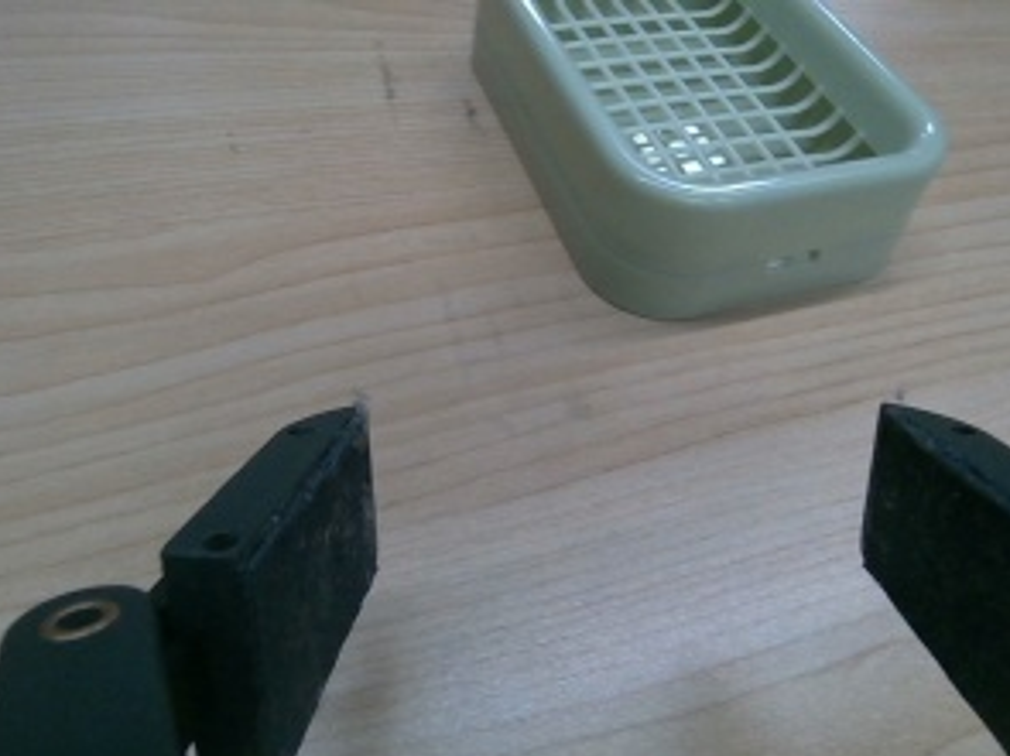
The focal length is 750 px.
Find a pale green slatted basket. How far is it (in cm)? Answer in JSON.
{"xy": [727, 145], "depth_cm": 18.2}
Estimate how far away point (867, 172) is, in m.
0.159
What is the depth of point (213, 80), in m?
0.203
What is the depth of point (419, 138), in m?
0.198
